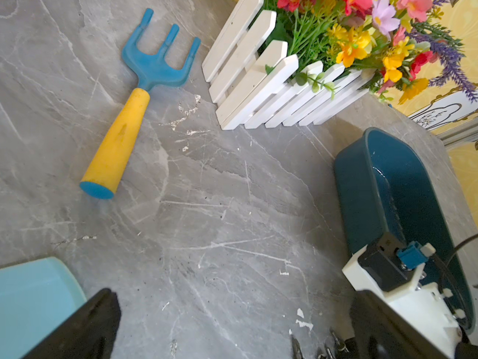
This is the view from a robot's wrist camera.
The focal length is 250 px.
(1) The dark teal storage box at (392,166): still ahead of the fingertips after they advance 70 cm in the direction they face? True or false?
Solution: False.
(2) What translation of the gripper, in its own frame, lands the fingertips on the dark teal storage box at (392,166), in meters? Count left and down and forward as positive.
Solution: -0.278, 0.107, 0.315
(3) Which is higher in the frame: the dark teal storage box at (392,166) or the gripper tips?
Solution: The dark teal storage box at (392,166).
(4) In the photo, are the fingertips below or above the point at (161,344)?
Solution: Above.
